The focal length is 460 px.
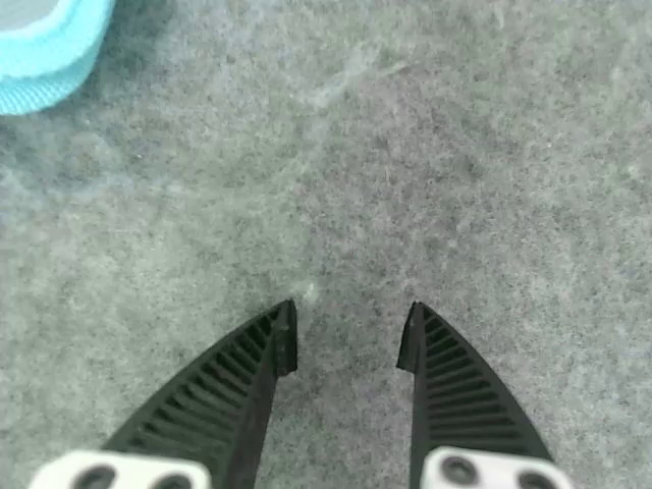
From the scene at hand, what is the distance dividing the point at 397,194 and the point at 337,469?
0.08 meters

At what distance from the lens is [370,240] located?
0.452 feet

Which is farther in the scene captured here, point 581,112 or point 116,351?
point 581,112

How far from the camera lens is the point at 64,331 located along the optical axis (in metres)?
0.12

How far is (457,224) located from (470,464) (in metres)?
0.08

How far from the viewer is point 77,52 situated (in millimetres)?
108

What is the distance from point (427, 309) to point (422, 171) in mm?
44

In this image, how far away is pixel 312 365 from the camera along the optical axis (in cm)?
13.2

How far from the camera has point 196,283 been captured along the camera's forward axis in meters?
0.13

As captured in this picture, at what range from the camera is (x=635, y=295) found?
0.490 ft

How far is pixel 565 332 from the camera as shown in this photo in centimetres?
14.5

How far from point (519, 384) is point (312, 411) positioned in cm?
6.4

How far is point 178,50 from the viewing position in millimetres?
134

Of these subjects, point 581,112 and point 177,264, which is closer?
point 177,264

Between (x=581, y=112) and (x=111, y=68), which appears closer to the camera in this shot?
(x=111, y=68)

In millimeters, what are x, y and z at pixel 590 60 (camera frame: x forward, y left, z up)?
(154, -85, 62)

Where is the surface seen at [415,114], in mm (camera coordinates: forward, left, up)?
(143, -25, 41)

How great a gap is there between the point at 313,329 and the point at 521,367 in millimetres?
65

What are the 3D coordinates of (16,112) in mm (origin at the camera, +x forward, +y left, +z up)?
(114, 79, 33)

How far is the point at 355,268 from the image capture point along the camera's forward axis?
0.447ft
